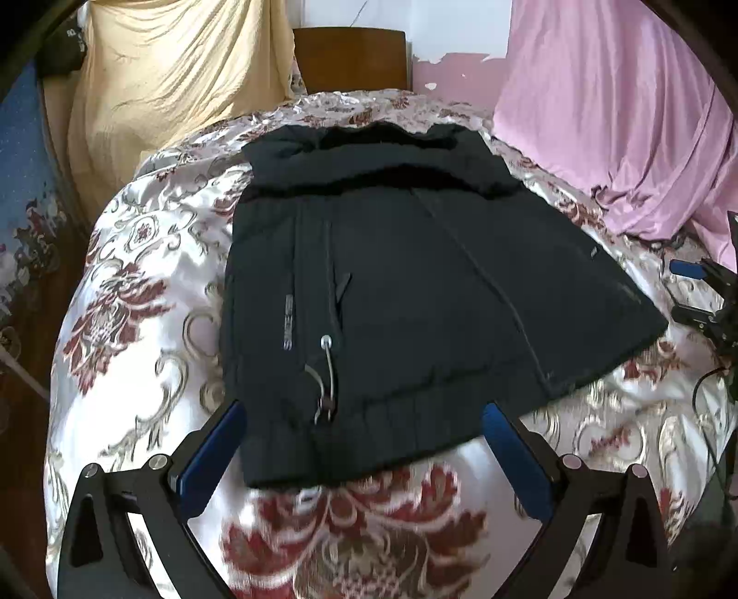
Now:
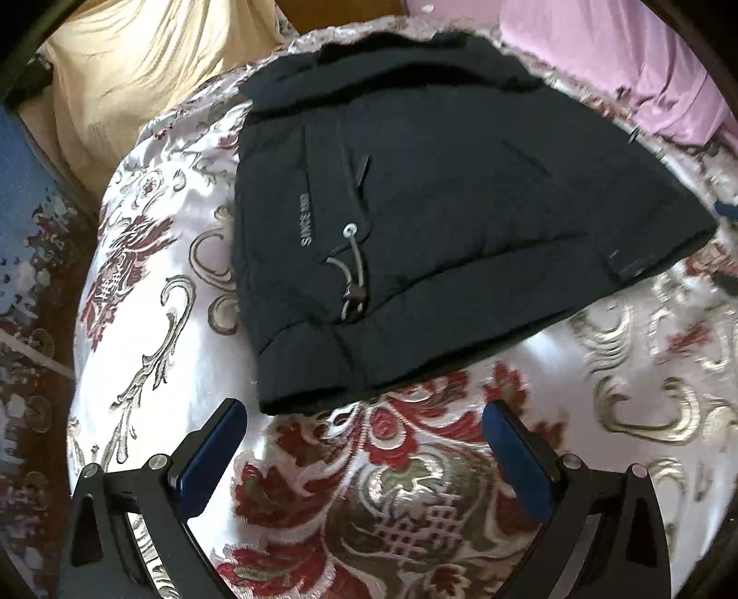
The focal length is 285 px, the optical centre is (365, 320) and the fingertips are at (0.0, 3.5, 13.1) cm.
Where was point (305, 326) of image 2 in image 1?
[283, 425]
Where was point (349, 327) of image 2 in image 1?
[319, 431]
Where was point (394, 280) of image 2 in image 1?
[358, 398]
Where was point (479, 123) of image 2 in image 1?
[454, 239]
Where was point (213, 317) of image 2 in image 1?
[204, 399]
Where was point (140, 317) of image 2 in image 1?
[134, 382]
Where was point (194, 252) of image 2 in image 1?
[187, 330]
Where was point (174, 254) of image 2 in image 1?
[168, 326]
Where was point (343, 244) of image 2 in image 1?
[320, 355]
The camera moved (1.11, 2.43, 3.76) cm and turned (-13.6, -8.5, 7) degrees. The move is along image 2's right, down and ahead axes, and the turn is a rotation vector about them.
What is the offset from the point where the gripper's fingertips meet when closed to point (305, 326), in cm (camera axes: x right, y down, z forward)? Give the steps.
Match in image 1: (283, 425)
Lens distortion: too large to triangulate
Depth ≈ 13.6 cm
Right of the camera = (x − centre x) × depth / focal length = (305 − 365) × 13.6 / 285 = -2.9 cm
Down from the camera = (y − centre y) × depth / focal length = (326 − 320) × 13.6 / 285 = 0.3 cm
Offset = (right, down, depth) − fingertips = (-2.9, 0.3, 13.6) − (0.0, 3.5, 13.1) = (-2.9, -3.2, 0.5) cm
If I closed now, would that point be between the fingertips? no
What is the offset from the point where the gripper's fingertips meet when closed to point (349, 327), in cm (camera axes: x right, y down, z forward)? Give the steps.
Match in image 1: (319, 431)
Lens distortion: too large to triangulate
Depth ≈ 13.8 cm
Right of the camera = (x − centre x) × depth / focal length = (349 − 365) × 13.8 / 285 = -0.8 cm
Down from the camera = (y − centre y) × depth / focal length = (327 − 320) × 13.8 / 285 = 0.3 cm
Offset = (right, down, depth) − fingertips = (-0.8, 0.3, 13.8) − (0.0, 3.5, 13.1) = (-0.8, -3.2, 0.7) cm
If I closed now, would that point be between the fingertips? no
